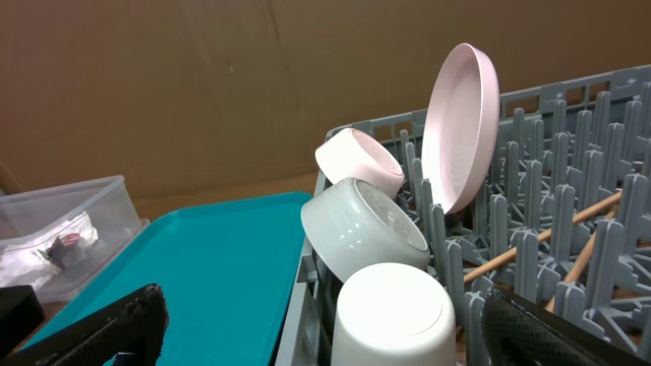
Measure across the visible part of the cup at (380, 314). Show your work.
Real size ~ 5.4 cm
Edges: (336, 314), (454, 314)
Apparent size = 454 - 336 = 118 px
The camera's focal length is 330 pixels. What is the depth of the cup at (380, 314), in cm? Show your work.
Distance from the camera = focal length * real size / apparent size = 330 * 5.4 / 118 = 15.1 cm
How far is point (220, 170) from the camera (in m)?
0.692
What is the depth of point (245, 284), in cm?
39.4
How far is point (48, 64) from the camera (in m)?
0.640
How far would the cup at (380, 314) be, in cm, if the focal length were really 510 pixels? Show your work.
Distance from the camera = focal length * real size / apparent size = 510 * 5.4 / 118 = 23.3 cm
